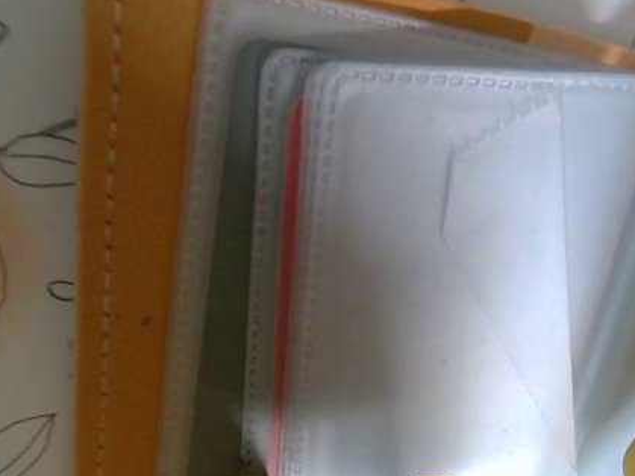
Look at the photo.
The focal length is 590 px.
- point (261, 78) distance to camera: 71 mm
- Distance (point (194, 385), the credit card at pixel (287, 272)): 21 mm
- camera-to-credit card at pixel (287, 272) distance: 79 mm
